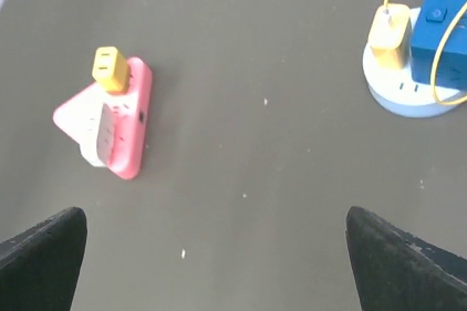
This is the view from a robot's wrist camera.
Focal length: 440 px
Q: How wide must the gripper open to fit around the small yellow block near (110,72), in inches? Use a full sentence.
A: In reality, the small yellow block near (110,72) is 1.7 in wide.
Q: From where the camera stands, is the plug near (390,31) or the pink block near (130,107) closer? Use a full sentence.
A: Between the plug near (390,31) and the pink block near (130,107), the one that comes first in depth is the plug.
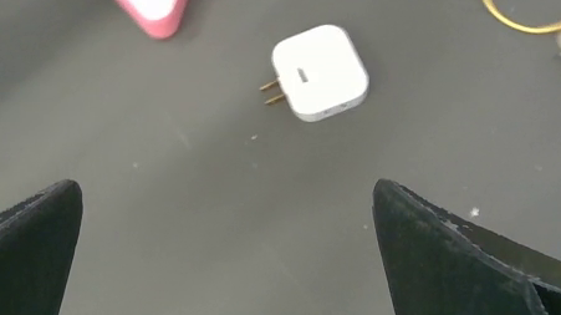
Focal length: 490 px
Q: How wide must the gripper open to fit around the white two-prong adapter, in inches? Use a full sentence.
A: In reality, the white two-prong adapter is 2.4 in wide.
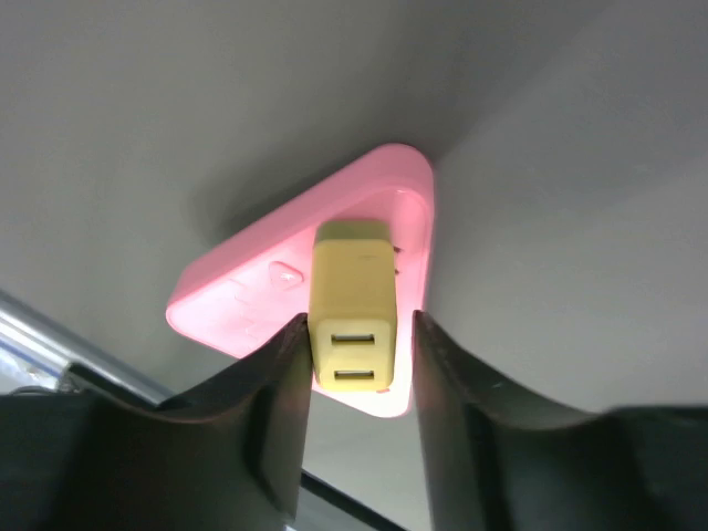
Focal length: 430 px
Q: How wide must the gripper open to fit around the yellow charger block, in inches? Use a full sentence.
A: In reality, the yellow charger block is 1.0 in wide.
